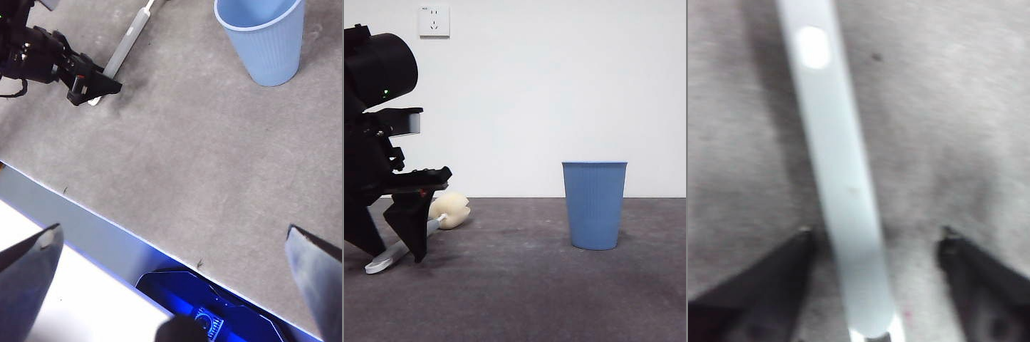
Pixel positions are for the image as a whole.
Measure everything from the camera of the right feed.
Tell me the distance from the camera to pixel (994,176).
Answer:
About 143 mm.
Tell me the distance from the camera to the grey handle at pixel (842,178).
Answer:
About 111 mm.
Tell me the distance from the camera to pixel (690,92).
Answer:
About 143 mm.
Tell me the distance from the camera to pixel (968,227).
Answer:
About 140 mm.
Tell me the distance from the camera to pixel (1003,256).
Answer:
About 139 mm.
